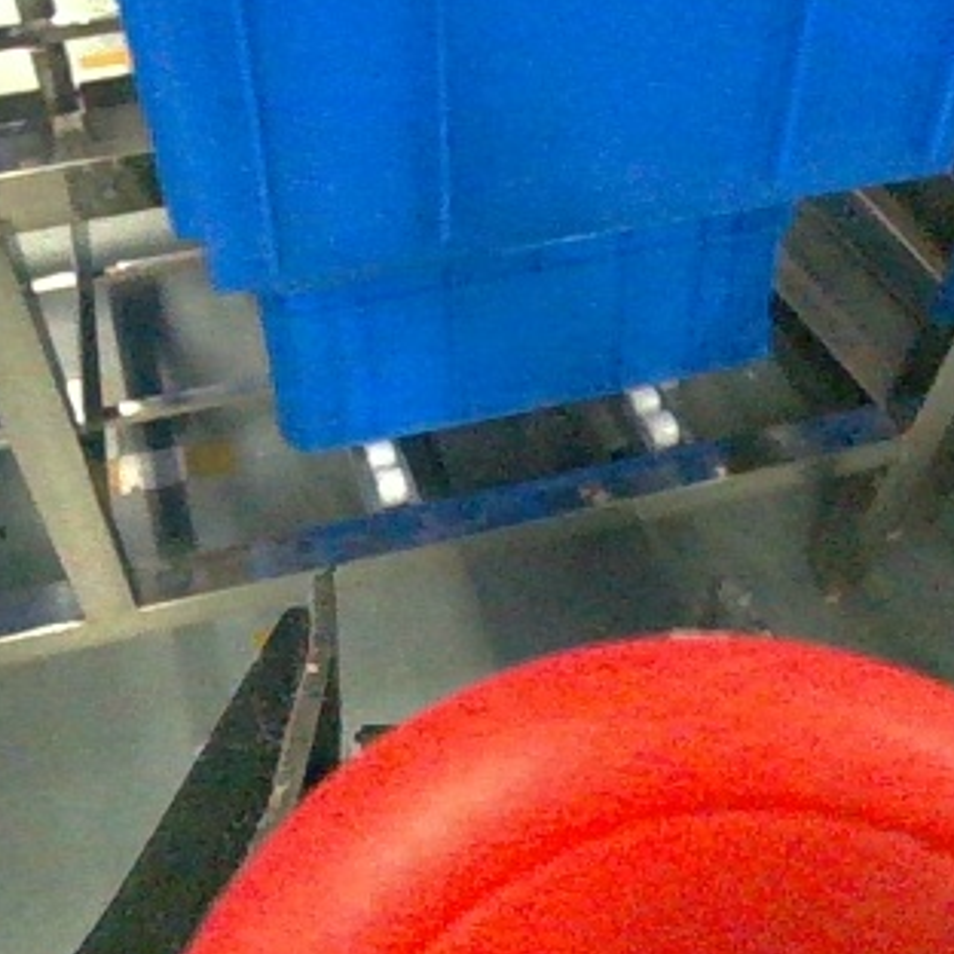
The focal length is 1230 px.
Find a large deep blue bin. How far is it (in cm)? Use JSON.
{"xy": [610, 310], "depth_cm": 95.7}
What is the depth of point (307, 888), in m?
0.065
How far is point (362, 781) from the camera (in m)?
0.070
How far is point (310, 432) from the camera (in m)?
0.959
